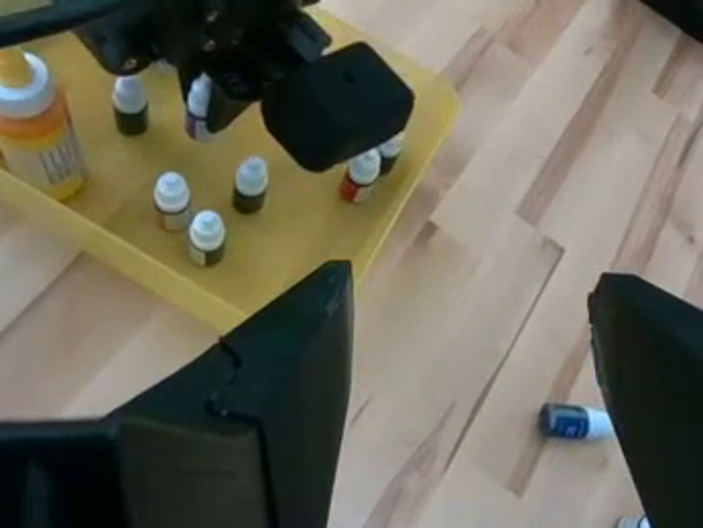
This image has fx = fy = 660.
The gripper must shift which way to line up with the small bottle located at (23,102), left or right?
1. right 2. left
2.
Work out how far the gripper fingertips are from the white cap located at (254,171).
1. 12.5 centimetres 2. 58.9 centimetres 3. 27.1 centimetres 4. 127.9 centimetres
3.
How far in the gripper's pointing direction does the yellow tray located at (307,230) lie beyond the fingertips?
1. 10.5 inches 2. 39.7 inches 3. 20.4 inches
1.
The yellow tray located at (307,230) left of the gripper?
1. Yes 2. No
1.
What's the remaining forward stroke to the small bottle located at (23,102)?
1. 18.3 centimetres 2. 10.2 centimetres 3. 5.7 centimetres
1.
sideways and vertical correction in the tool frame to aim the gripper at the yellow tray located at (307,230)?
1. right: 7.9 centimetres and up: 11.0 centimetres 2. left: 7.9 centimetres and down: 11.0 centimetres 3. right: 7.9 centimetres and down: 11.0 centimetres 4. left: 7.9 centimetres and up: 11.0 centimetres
2.
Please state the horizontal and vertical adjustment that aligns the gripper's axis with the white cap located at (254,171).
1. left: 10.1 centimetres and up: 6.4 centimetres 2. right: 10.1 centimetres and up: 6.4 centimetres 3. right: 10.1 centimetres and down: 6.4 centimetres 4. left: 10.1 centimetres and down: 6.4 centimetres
4.
